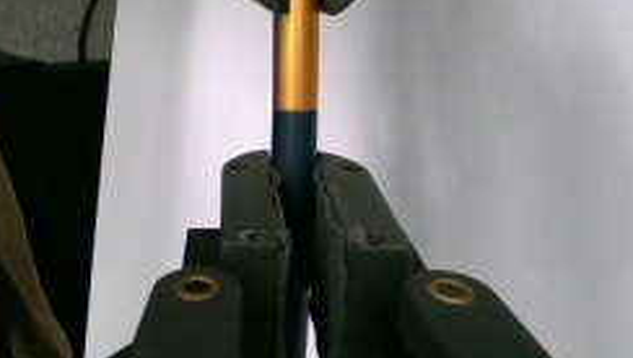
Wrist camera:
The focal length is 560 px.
Operator: Between pixel (382, 351) and pixel (621, 133), which is nearer the lens?
Robot: Pixel (382, 351) is nearer the lens.
Operator: Which one is less deep in the scene, pixel (499, 81) or pixel (335, 338)?
Robot: Pretty sure it's pixel (335, 338).
Operator: How far is pixel (234, 206) from me, looking through this camera (cm)?
Robot: Estimated at 8.6 centimeters.
